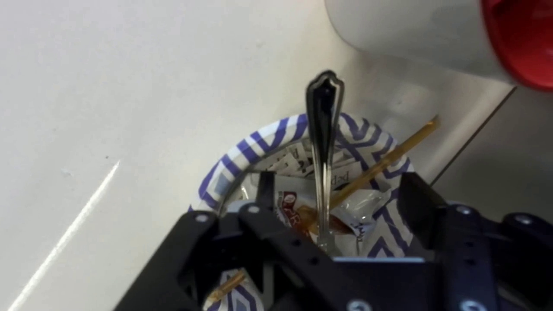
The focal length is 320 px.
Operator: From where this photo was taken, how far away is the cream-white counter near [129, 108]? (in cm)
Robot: 16.6 cm
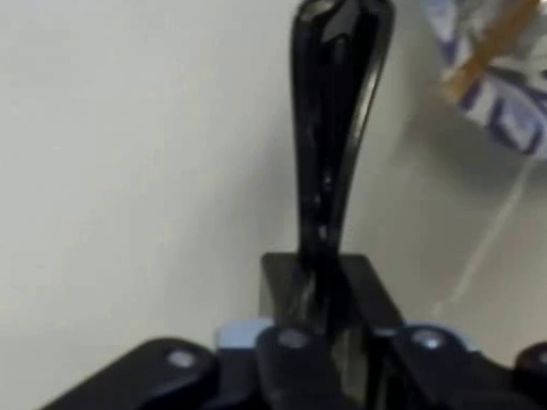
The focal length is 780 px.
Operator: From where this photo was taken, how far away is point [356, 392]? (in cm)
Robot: 14.1 cm
